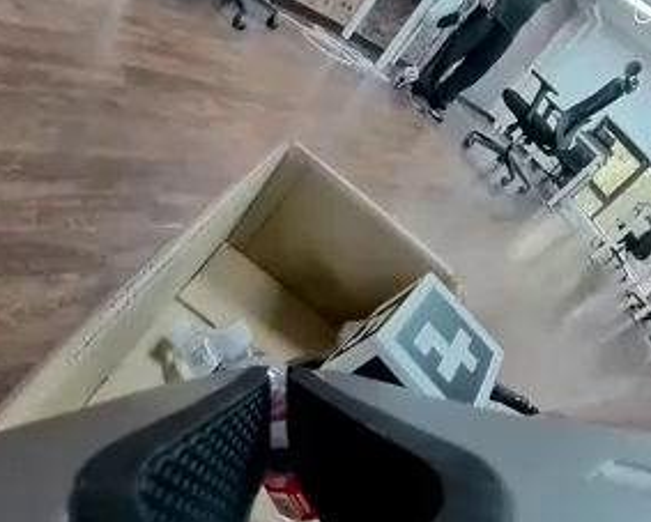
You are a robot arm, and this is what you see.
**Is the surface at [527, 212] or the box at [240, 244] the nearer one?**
box at [240, 244]

